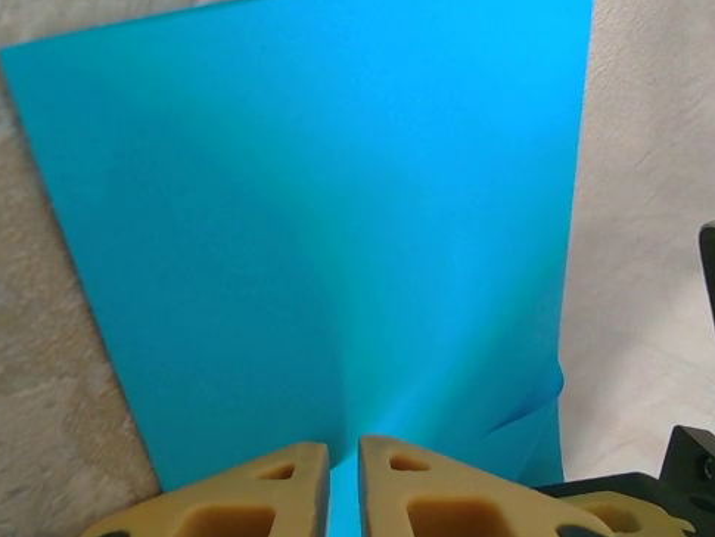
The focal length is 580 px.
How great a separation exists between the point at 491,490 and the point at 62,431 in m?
0.051

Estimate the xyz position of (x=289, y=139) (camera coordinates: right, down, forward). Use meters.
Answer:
(-0.008, -0.016, 0.069)

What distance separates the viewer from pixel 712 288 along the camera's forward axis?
0.431 feet

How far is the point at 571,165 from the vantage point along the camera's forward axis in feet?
0.390

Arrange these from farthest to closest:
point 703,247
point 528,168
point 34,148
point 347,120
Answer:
point 703,247 → point 528,168 → point 347,120 → point 34,148

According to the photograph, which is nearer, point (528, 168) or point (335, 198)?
point (335, 198)

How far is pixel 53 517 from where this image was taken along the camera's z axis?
0.064m

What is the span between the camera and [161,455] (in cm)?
7.1

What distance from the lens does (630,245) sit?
0.160 metres

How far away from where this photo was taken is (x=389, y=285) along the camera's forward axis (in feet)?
0.301

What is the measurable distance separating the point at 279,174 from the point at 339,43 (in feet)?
0.057

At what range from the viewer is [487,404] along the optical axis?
0.131 m

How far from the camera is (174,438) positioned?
0.071m

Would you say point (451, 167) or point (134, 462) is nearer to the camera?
point (134, 462)

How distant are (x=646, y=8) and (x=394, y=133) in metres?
0.078

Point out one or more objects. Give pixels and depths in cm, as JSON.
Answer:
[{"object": "mottled beige table", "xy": [692, 78], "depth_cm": 15.2}]

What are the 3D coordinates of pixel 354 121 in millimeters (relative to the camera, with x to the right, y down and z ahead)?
(0, -19, 75)

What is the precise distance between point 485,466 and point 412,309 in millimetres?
63
